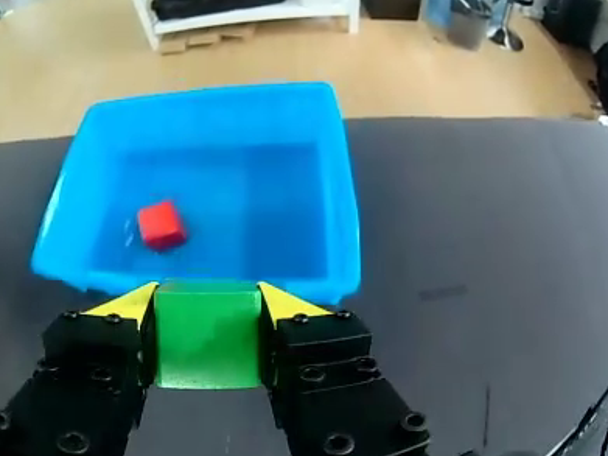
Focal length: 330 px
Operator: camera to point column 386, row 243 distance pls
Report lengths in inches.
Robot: Somewhere near 10.7 in.
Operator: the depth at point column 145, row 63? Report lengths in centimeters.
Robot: About 142.4 cm.
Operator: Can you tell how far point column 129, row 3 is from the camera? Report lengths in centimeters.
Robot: Estimated at 174.6 cm.
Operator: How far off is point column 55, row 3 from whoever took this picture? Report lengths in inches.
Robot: About 75.1 in.
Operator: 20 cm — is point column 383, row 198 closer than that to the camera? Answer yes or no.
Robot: no
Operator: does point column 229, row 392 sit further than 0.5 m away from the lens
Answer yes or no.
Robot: no
